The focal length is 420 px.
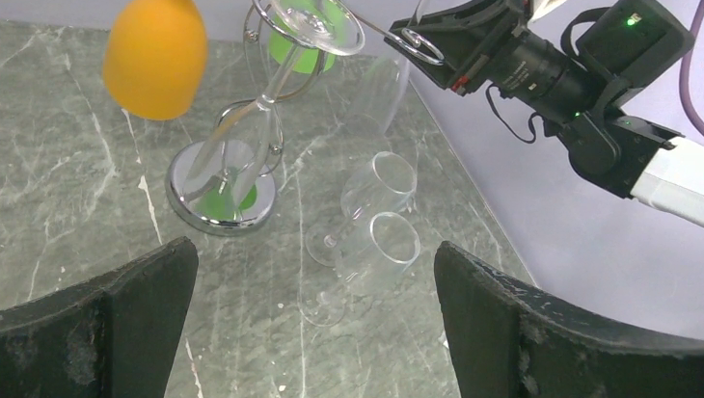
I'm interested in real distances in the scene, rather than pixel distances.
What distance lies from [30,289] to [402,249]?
37.0cm

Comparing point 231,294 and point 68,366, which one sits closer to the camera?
point 68,366

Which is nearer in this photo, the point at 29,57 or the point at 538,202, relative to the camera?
the point at 29,57

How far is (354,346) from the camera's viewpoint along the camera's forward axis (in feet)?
1.722

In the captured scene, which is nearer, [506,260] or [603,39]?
[603,39]

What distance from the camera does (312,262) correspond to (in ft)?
1.847

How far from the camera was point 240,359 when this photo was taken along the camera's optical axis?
0.450 metres

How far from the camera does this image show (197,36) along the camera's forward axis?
32.4 centimetres

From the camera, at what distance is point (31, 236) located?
0.413 metres

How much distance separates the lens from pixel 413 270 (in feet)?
2.109

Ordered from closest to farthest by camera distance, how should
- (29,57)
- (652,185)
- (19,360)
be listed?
(19,360)
(652,185)
(29,57)

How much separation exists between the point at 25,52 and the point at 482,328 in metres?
0.664

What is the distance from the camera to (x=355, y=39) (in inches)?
10.60

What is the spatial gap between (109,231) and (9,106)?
20.3 cm

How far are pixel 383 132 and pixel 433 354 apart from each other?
0.408 meters

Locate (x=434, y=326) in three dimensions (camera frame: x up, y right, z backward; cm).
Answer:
(-18.3, 11.8, -60.3)

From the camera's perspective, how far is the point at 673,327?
656mm

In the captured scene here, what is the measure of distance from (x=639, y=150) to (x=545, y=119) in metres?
0.095

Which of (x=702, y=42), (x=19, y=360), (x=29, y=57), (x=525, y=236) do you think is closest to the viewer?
(x=19, y=360)

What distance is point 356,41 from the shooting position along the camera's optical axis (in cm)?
26.7

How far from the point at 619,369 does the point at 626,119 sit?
0.419m

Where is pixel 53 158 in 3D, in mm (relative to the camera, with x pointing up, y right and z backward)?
(48, -350, -468)

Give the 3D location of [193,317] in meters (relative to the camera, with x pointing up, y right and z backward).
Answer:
(-0.131, -0.175, -0.450)
